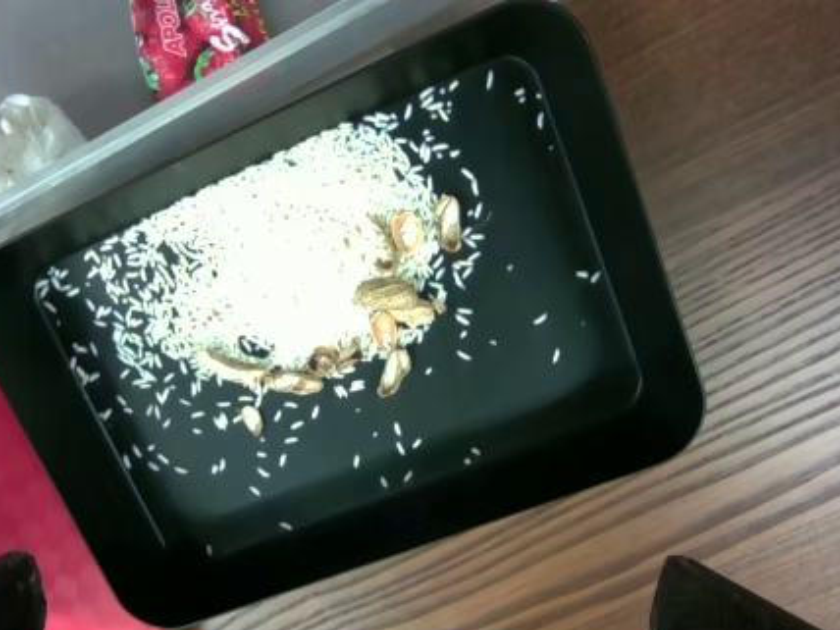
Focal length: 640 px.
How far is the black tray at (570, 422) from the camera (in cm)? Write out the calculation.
Physical size ≈ 27.3 cm
Opposite edges: (52, 475), (641, 205)
Size in pixels = sqrt((641 - 52)^2 + (475 - 205)^2) = 648 px
Depth = focal length * physical size / size in pixels = 640 * 27.3 / 648 = 27.0 cm
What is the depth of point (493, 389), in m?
0.293
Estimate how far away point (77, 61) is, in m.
0.273
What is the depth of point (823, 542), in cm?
29.9
